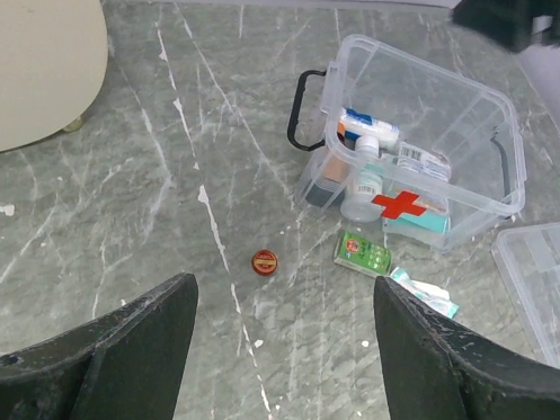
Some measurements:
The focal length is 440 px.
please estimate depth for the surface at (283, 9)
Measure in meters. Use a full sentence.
Relative to the camera, the surface at (283, 9) sits at a depth of 0.646 meters.
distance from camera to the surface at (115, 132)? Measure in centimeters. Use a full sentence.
From the lens, the surface at (115, 132) is about 47.9 centimeters away.
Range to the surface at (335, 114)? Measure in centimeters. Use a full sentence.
In this image, the depth of the surface at (335, 114) is roughly 41.5 centimeters.
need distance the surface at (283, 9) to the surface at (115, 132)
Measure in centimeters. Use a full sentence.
The surface at (115, 132) lies at a distance from the surface at (283, 9) of about 31.9 centimeters.
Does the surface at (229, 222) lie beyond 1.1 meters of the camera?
No.
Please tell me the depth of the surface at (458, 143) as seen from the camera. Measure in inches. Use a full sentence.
From where the picture was taken, the surface at (458, 143) is about 22.2 inches away.
